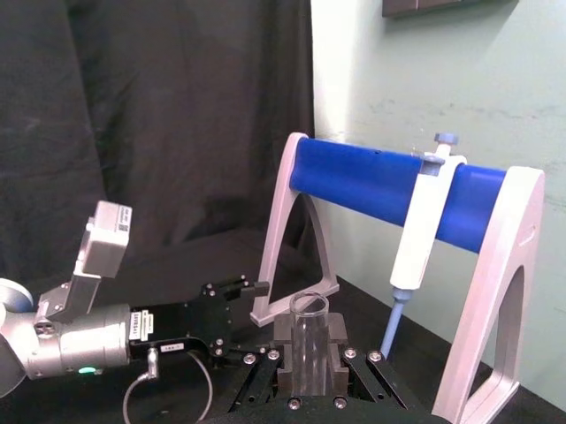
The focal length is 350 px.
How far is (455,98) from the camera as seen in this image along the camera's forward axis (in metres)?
0.688

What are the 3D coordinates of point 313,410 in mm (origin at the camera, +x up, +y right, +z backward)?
(-54, 9, -95)

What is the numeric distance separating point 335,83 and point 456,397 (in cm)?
81.7

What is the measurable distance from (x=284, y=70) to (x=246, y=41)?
0.351 ft

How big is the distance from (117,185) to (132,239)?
0.401 feet

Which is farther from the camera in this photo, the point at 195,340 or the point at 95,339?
the point at 195,340

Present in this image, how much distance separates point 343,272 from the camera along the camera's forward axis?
1104 millimetres

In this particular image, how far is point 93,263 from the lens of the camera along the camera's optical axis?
24.1 centimetres

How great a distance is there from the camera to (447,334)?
836 millimetres

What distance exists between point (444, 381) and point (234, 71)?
0.663 metres

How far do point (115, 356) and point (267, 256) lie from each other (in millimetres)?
241

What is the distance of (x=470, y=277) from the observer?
752 mm

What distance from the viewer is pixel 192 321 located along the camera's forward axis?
1.131ft

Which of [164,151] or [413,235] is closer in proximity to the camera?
[413,235]

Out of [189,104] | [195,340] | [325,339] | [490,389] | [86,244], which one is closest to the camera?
[325,339]

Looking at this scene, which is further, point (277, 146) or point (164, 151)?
point (277, 146)

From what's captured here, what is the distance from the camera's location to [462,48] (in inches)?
25.73

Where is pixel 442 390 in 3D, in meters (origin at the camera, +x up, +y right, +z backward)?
(-0.157, 0.141, -0.303)

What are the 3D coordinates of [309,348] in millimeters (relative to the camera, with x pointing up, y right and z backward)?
(-55, 11, -140)

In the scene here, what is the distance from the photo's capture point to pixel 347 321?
53.4cm

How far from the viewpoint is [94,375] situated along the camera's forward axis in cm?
42.9

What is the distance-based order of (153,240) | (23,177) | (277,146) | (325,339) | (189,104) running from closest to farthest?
1. (325,339)
2. (23,177)
3. (189,104)
4. (153,240)
5. (277,146)

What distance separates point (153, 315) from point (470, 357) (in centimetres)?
28.8
